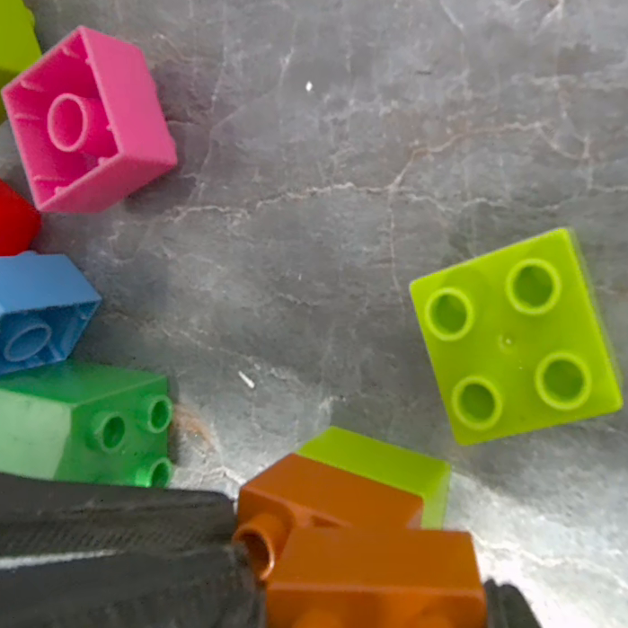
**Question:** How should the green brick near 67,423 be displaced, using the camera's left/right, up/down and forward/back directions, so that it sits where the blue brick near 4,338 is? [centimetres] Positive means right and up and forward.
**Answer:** (-2.6, +1.7, +1.8)

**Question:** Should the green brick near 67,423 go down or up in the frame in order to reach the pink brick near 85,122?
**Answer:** up

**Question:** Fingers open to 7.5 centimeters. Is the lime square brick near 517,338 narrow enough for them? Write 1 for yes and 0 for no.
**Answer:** 1

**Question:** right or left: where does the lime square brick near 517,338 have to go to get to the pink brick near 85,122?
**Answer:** left

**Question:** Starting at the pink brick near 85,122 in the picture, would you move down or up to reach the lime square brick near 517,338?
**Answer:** down

